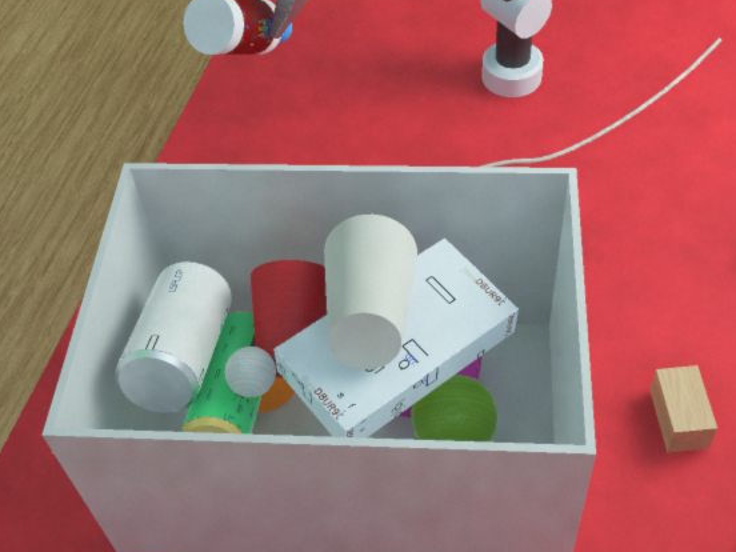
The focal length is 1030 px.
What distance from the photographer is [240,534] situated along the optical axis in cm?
83.6

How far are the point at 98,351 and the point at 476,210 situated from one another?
334 mm

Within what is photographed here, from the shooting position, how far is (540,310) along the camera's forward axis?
0.994 meters

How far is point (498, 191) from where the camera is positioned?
34.01 inches

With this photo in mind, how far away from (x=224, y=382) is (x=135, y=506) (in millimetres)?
117

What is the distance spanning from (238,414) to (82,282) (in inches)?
56.04

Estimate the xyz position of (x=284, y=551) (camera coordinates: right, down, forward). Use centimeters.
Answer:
(-6.9, 22.7, 85.8)

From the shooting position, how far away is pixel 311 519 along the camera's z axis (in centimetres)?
80.3

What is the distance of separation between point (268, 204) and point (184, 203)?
0.245 feet

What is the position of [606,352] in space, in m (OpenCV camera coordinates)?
(0.229, 0.074, 0.992)

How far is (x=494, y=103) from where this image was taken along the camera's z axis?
1211 millimetres

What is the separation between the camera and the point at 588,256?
106.4cm

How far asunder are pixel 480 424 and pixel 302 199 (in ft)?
0.801

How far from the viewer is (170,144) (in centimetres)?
120.3

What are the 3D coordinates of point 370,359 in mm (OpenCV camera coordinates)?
(2, 62, 767)

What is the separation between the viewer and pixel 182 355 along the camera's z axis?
794mm

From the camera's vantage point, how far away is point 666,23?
1278 millimetres
